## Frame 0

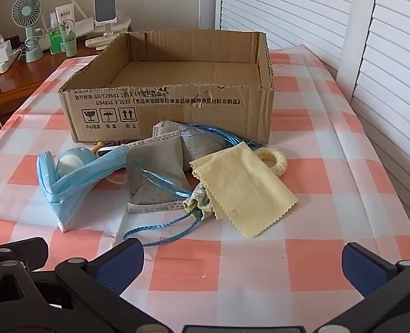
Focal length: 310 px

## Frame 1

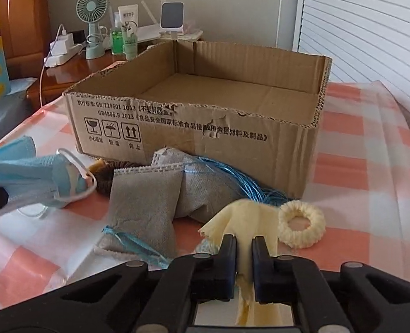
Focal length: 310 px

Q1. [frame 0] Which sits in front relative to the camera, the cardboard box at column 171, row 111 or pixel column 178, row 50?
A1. the cardboard box at column 171, row 111

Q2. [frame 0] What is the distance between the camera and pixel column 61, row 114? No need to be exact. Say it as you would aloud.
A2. forty-four centimetres

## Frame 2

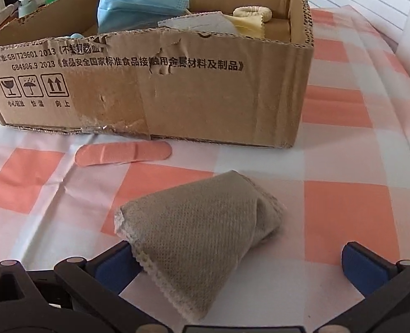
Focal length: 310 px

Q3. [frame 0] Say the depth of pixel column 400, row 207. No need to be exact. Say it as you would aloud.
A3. twenty-seven centimetres

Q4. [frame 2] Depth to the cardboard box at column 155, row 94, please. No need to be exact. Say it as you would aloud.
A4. eighteen centimetres

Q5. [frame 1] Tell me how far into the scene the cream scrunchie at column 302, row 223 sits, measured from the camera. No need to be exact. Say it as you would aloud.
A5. twenty-four centimetres

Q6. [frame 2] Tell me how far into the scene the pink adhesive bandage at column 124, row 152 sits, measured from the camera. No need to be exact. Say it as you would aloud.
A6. twenty centimetres

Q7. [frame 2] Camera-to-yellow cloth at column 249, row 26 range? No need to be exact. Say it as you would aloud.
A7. twenty-eight centimetres

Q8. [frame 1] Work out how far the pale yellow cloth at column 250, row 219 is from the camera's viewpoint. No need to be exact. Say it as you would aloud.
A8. fifteen centimetres

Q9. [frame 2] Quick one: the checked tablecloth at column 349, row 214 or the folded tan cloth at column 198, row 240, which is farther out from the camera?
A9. the checked tablecloth

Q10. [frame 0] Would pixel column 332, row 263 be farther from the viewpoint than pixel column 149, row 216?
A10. no

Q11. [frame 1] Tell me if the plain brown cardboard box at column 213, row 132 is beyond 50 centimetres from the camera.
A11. no

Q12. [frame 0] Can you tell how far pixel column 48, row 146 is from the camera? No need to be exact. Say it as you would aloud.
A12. thirty-eight centimetres

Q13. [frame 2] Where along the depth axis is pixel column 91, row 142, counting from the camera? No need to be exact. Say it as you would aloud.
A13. twenty-one centimetres

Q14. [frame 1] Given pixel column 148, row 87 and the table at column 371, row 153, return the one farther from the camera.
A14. pixel column 148, row 87

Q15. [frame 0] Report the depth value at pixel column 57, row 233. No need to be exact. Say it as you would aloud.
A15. twenty-seven centimetres

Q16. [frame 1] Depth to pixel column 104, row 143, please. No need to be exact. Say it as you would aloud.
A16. thirty-one centimetres

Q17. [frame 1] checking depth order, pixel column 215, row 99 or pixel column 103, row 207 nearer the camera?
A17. pixel column 103, row 207

